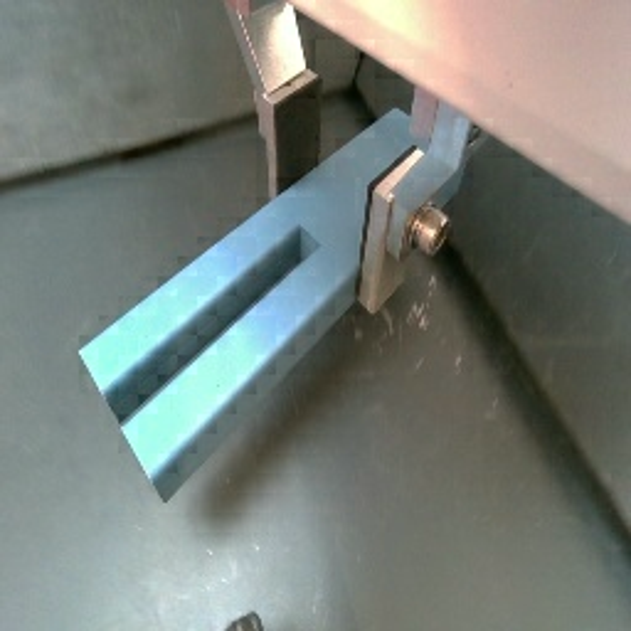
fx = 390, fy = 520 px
What is the true 3D distance from the surface at (85, 415) to the surface at (72, 215)?
Answer:
3.9 in
What is the distance between the surface at (610, 361) and the surface at (144, 97), measured point to point?
Answer:
9.8 in
How far is the surface at (223, 191) from me, looking through this camera?
Answer:
8.7 in
Please tell me whether the surface at (333, 521) or the surface at (144, 97) is farther from the camera.
Answer:
the surface at (144, 97)
